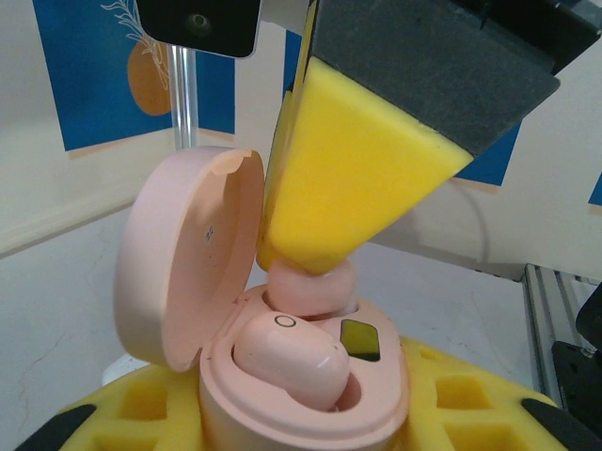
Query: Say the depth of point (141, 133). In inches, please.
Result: Depth: 29.5in.
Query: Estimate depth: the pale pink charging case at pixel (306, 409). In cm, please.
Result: 6.0cm, roughly.
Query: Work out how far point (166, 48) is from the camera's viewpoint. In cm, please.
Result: I'd estimate 75.2cm.
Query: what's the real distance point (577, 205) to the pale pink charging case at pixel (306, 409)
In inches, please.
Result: Roughly 26.7in.
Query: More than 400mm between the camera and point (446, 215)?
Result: Yes.
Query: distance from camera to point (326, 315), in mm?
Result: Looks like 84mm.
